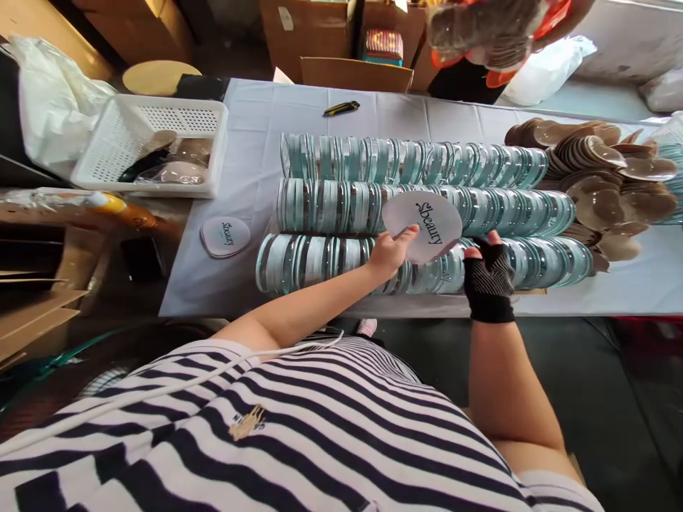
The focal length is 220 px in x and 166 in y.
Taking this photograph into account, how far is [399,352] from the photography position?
4.455ft

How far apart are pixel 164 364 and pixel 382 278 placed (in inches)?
10.78

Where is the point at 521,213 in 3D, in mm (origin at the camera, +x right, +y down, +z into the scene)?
(409, -127, 479)

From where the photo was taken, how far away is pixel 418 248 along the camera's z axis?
36.8 cm

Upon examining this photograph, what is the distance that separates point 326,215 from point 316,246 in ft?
0.307

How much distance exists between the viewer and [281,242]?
42.4 cm

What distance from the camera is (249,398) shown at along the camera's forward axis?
6.84 inches

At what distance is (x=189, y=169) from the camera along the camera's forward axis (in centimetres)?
62.2

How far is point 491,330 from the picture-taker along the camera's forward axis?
283 millimetres

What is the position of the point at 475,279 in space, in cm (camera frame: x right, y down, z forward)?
(18.1, 4.2, 29.2)

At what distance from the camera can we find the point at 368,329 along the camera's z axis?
1262 millimetres

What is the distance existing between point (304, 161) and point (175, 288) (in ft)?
1.804

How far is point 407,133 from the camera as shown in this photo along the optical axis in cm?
85.1

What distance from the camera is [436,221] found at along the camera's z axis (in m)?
0.359

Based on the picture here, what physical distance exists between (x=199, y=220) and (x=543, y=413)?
2.890 ft

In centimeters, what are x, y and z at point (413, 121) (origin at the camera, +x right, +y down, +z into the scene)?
(29.2, -72.3, 87.4)

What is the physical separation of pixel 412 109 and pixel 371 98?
178 millimetres
